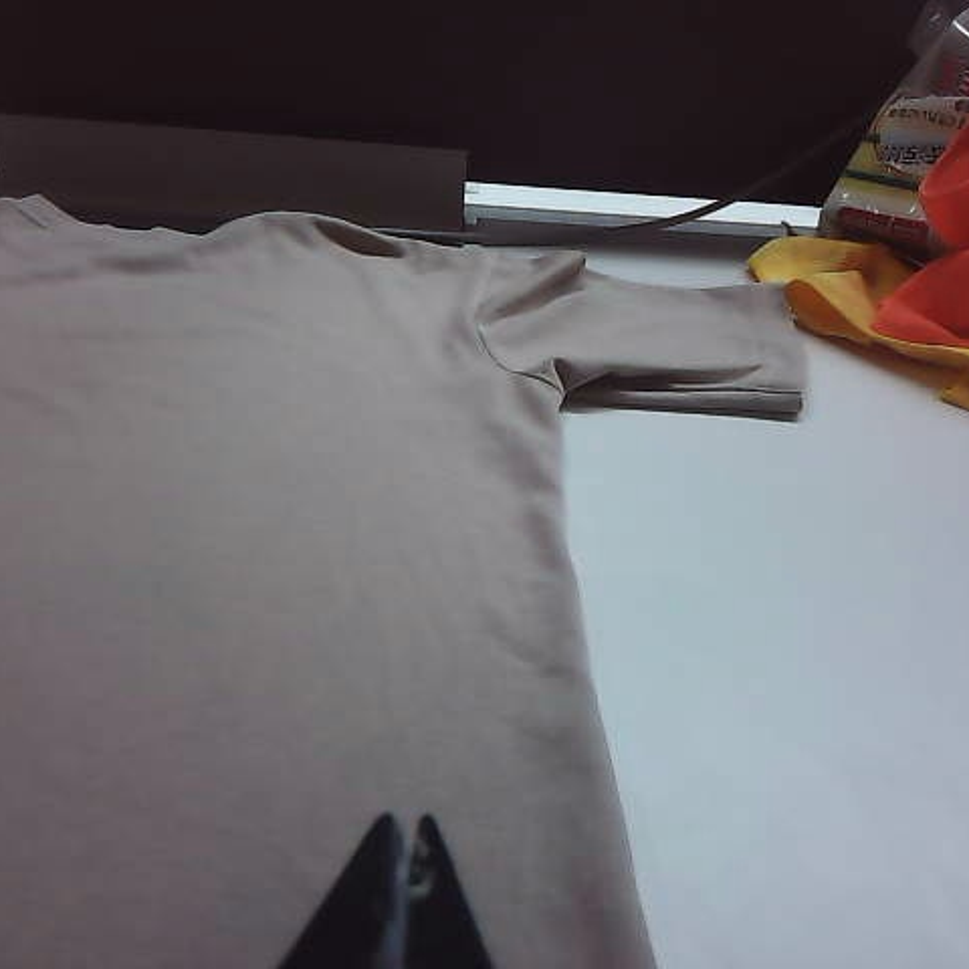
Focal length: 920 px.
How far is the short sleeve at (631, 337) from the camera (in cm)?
55.9
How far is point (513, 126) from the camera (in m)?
0.723
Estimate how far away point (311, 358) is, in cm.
51.0
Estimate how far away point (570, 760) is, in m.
0.288
